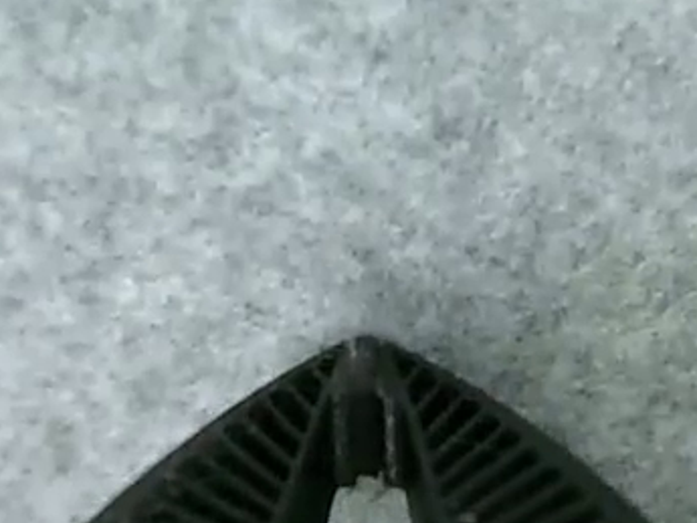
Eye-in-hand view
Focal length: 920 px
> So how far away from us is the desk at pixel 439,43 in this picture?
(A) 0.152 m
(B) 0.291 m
A
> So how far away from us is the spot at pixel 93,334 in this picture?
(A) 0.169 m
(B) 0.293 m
A
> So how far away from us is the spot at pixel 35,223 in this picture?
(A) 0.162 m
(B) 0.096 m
A
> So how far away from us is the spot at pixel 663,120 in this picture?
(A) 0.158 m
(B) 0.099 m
A
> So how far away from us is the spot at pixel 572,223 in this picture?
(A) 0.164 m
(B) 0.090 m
A
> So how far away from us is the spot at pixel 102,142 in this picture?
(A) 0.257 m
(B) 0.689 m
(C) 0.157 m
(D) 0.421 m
C
